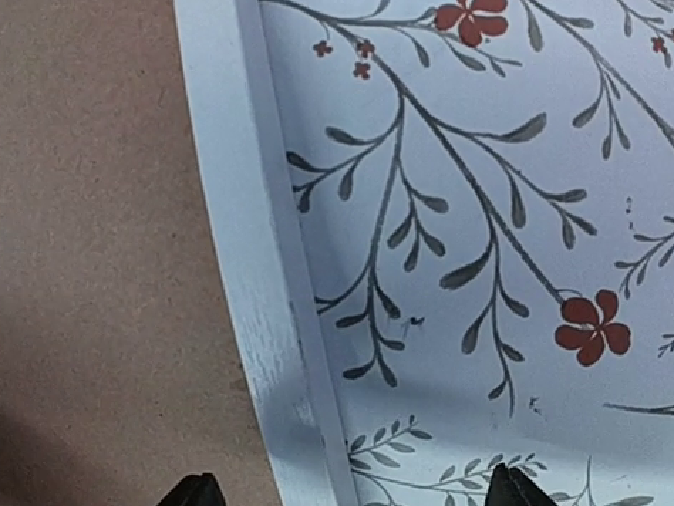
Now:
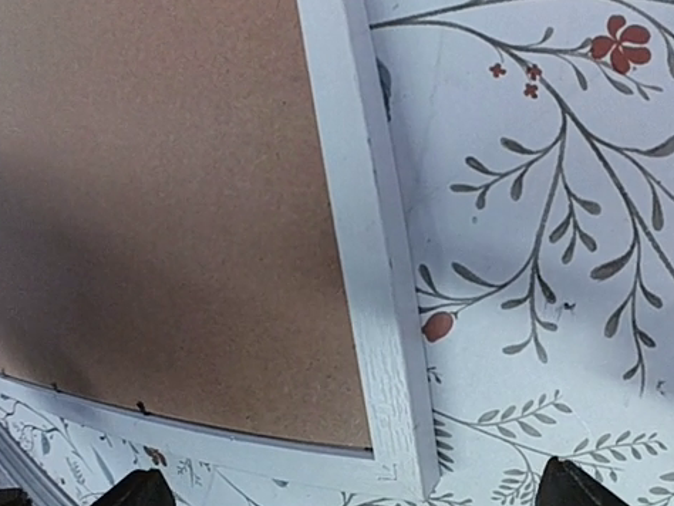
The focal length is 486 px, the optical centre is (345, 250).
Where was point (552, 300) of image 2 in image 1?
[396, 315]
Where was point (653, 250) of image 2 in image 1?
[514, 251]
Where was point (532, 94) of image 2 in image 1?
[363, 74]
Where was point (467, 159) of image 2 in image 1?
[286, 155]
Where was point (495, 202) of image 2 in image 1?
[321, 204]
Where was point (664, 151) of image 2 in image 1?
[524, 135]
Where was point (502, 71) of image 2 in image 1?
[328, 49]
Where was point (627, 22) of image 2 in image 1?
out of view
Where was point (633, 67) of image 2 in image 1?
[486, 39]
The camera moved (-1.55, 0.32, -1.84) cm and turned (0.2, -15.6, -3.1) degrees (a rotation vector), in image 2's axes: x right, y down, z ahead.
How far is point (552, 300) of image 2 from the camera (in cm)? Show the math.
In image 1: (396, 315)
Lens distortion: too large to triangulate
Depth ≈ 12.2 cm
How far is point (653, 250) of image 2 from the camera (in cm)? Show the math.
In image 1: (514, 251)
Lens distortion: too large to triangulate
Depth ≈ 10.7 cm
